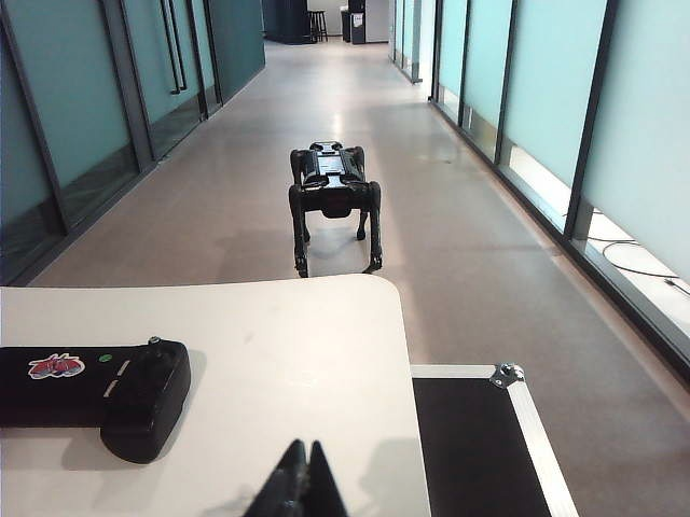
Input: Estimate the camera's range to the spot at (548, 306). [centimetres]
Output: 175.1 cm.
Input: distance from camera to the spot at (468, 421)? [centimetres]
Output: 63.4 cm.
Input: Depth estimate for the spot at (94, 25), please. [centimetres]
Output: 242.8 cm.
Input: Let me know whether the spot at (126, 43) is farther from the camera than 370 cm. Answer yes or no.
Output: No.
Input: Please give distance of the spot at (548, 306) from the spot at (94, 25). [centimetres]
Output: 246.7 cm.
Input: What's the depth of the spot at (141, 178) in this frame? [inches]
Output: 118.8 in.
